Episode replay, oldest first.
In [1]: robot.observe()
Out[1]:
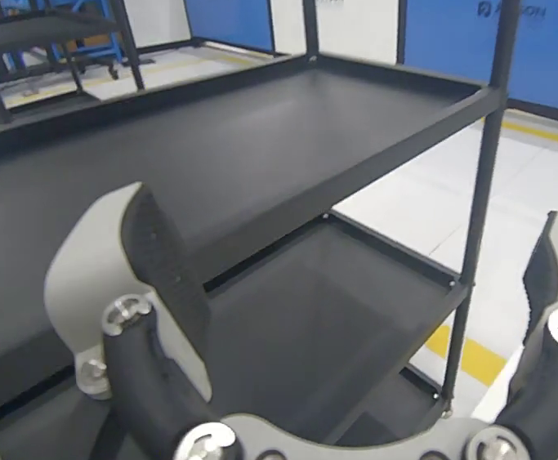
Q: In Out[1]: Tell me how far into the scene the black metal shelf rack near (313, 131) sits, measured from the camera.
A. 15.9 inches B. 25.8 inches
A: A
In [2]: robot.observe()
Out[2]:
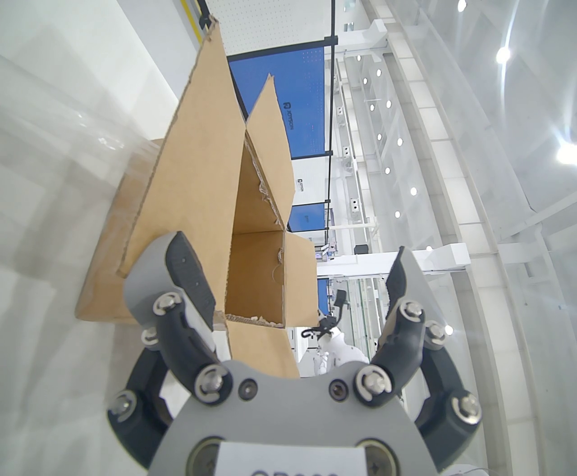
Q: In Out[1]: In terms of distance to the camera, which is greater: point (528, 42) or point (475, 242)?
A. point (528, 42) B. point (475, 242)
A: A
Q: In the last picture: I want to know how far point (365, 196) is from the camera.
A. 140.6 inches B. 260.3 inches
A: B
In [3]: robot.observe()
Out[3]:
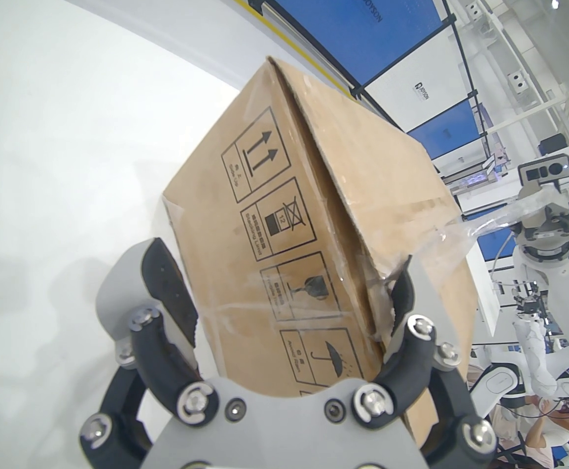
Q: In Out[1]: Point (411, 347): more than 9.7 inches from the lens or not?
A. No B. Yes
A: B
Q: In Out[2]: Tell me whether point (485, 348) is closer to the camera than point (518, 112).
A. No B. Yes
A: A
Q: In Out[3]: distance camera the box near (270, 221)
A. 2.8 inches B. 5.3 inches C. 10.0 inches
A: B
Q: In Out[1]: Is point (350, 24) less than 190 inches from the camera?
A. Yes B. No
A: A
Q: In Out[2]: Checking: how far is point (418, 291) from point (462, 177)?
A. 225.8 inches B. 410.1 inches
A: A
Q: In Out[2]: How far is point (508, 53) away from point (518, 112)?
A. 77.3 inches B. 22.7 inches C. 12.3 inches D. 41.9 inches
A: D
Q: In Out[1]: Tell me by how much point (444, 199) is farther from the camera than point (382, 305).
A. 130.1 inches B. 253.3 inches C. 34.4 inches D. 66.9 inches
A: C
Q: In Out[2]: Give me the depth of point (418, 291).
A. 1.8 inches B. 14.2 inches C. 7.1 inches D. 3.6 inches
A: D
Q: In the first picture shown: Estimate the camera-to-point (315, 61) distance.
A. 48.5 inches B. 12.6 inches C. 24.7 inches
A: C
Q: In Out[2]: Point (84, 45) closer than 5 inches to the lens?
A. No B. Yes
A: A
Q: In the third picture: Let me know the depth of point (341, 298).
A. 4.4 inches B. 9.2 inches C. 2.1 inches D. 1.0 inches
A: A
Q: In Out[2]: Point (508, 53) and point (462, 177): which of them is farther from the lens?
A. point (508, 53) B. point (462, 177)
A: B
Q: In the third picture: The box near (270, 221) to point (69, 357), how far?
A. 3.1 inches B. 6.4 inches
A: B
